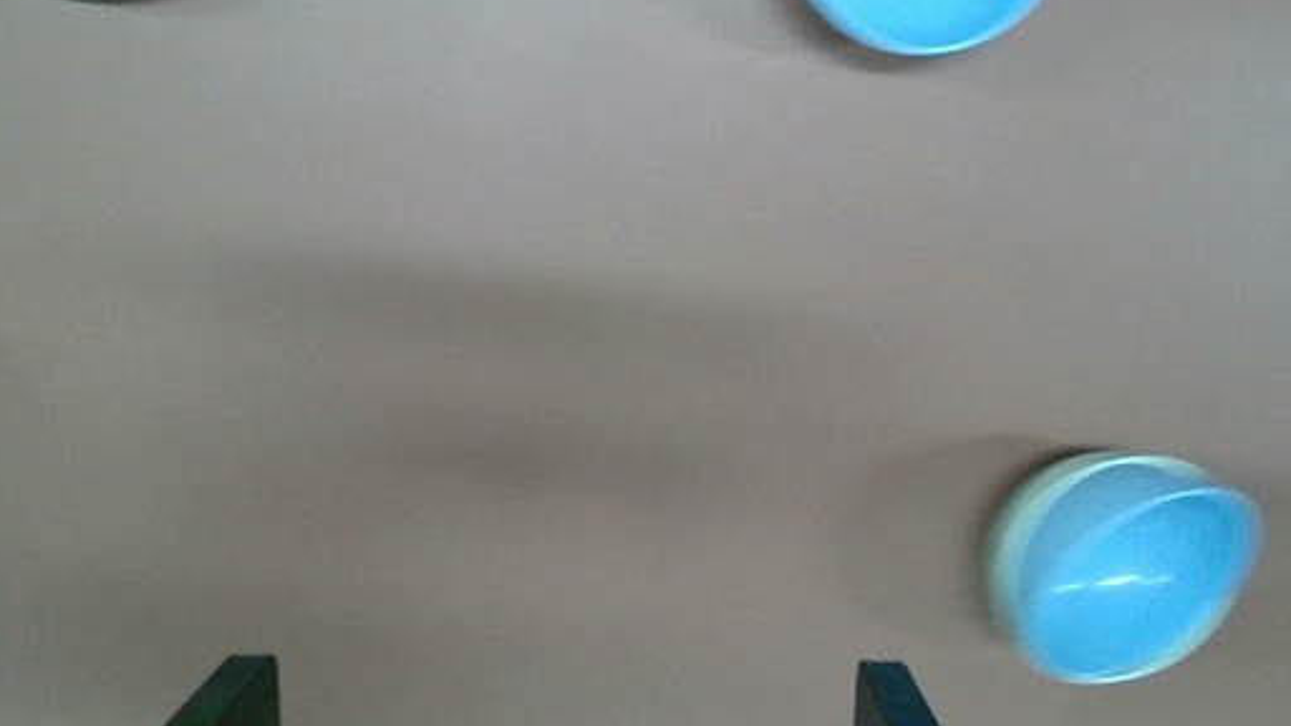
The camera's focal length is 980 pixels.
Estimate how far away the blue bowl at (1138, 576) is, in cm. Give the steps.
Actual size ≈ 14.1 cm
Edges: (999, 510), (1220, 620)
Size in the image = √((1220 − 999)² + (620 − 510)²) = 247 px
Depth = focal length × actual size / size in the image = 980 × 14.1 / 247 = 55.9 cm
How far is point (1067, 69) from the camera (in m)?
0.522
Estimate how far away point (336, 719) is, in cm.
55.9
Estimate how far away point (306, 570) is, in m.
0.537
